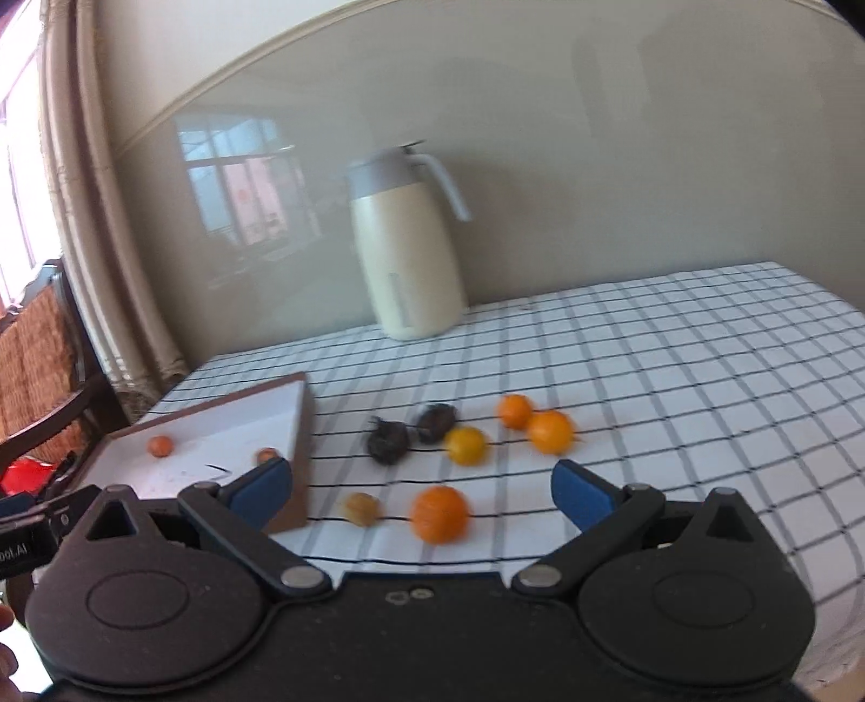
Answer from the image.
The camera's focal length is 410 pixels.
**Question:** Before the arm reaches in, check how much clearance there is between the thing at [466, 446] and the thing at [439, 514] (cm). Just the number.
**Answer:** 5.3

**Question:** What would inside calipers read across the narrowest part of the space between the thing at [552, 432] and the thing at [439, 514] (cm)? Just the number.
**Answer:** 7.7

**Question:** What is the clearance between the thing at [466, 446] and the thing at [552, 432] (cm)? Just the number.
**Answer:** 3.3

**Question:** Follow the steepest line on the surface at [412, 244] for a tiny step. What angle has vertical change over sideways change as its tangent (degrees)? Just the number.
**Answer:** 84

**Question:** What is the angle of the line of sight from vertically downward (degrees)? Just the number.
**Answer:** 66

